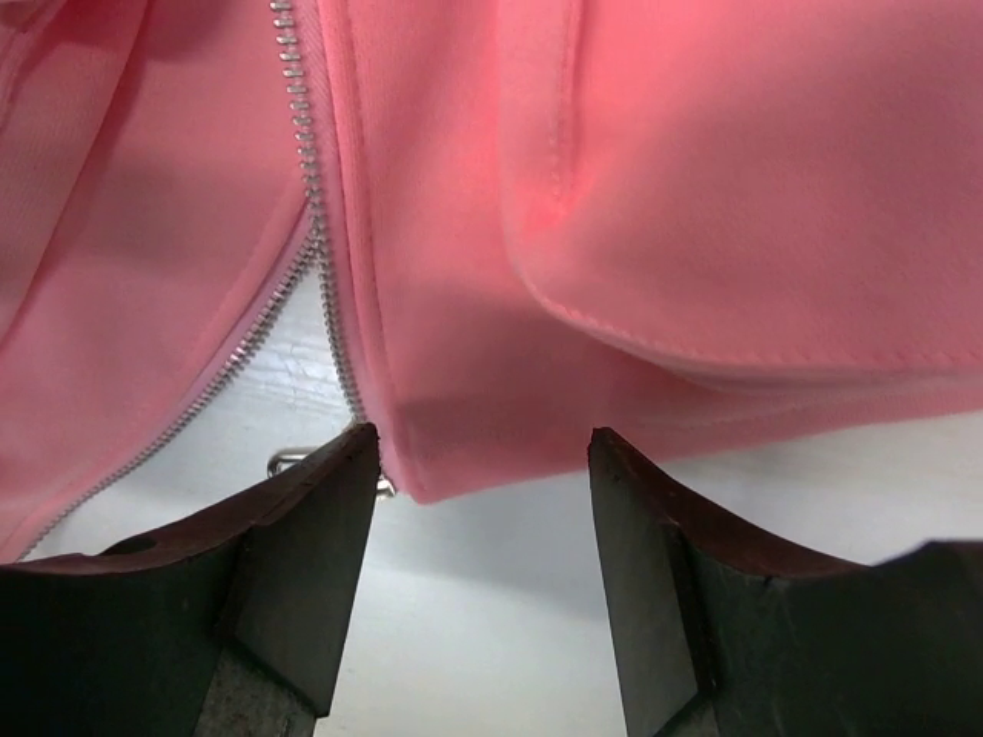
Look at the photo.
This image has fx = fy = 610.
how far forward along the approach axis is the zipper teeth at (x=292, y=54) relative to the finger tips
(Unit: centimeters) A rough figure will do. Close to 4 centimeters.
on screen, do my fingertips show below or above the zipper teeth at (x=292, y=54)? The fingertips appear below the zipper teeth at (x=292, y=54) in the image.
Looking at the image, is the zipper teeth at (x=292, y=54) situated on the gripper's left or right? From what I can see, left.
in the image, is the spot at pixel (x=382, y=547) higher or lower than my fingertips The spot at pixel (x=382, y=547) is lower in the image.
